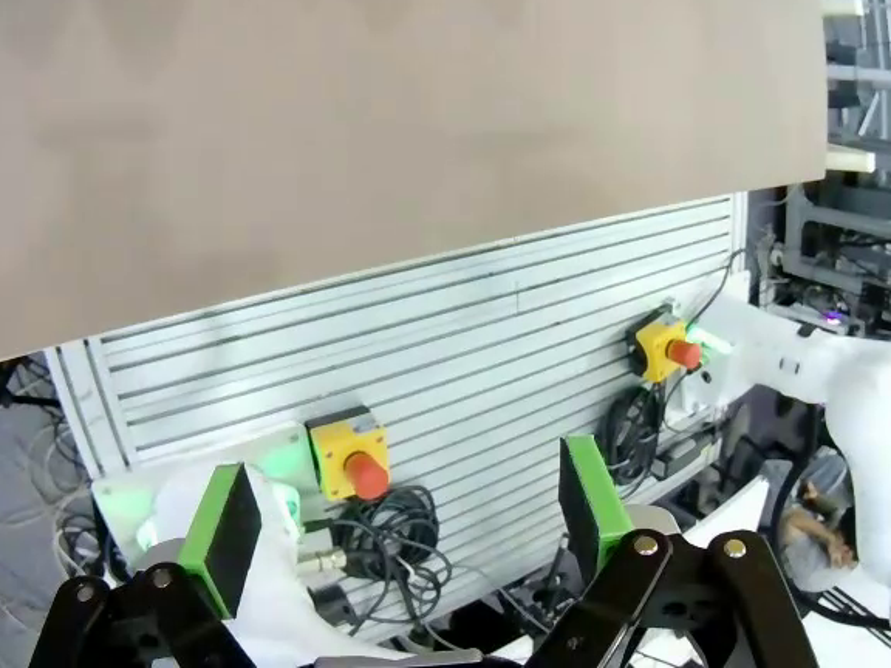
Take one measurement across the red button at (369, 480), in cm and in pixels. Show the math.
Real span ≈ 5.1 cm
Edges: (348, 459), (383, 494)
Span in the image = √((383 − 348)² + (494 − 459)²) = 49 px
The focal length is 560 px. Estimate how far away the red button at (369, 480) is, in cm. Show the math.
Depth = focal length × real span ÷ span in the image = 560 × 5.1 ÷ 49 = 58.3 cm
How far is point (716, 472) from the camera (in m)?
2.378
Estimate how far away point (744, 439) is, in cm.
249.2
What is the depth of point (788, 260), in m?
2.212
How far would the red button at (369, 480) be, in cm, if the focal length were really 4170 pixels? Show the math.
Depth = focal length × real span ÷ span in the image = 4170 × 5.1 ÷ 49 = 434.0 cm
